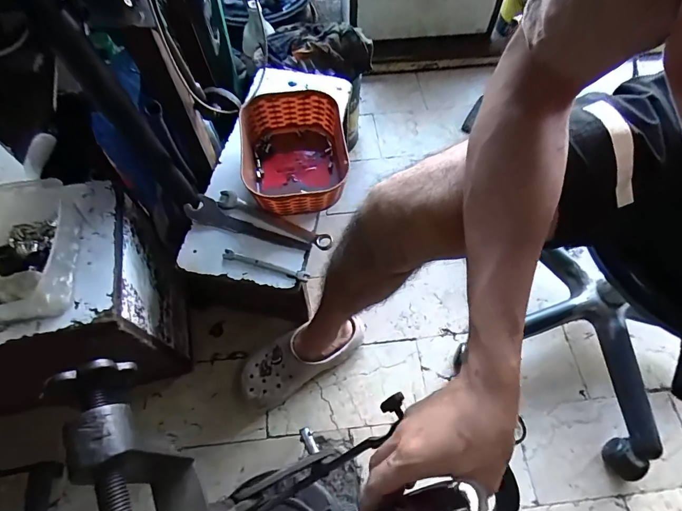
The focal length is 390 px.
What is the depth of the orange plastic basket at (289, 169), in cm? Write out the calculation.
Opposite edges: (292, 91), (292, 215)
True size across the line of sight ≈ 20.2 cm
Size in pixels = 215 - 91 = 124 px
Distance from the camera = focal length * true size / size in pixels = 390 * 20.2 / 124 = 63.5 cm
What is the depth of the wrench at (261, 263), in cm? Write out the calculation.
Opposite edges: (223, 253), (310, 278)
True size across the line of sight ≈ 13.4 cm
Size in pixels = sqrt((310 - 223)^2 + (278 - 253)^2) = 91 px
Distance from the camera = focal length * true size / size in pixels = 390 * 13.4 / 91 = 57.4 cm
